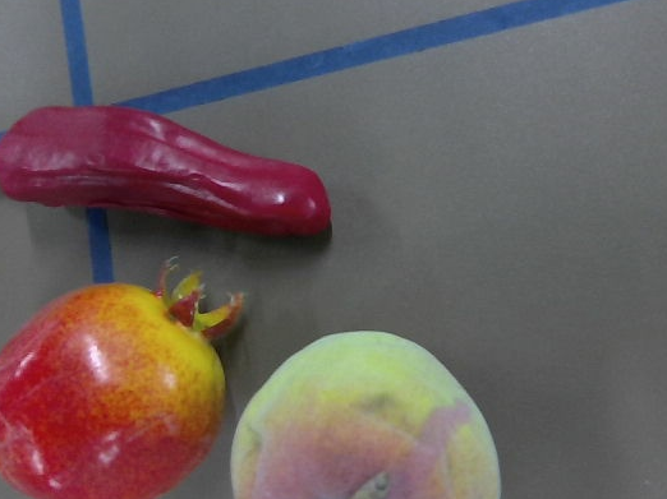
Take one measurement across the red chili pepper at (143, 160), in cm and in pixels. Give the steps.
Actual size ≈ 3.9 cm
Edges: (140, 210), (147, 112)
Apparent size = √((147 - 140)² + (210 - 112)²) = 98 px
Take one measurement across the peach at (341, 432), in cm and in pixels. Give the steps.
Actual size ≈ 7.7 cm
Edges: (235, 432), (488, 432)
Apparent size = 488 - 235 = 253 px
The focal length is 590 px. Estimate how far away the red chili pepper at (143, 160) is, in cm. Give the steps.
Depth = focal length × actual size / apparent size = 590 × 3.9 / 98 = 23.5 cm
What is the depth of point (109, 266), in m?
0.26
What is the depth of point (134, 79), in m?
0.26
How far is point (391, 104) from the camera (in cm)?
23.7
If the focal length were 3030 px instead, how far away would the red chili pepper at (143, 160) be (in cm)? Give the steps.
Depth = focal length × actual size / apparent size = 3030 × 3.9 / 98 = 120.6 cm
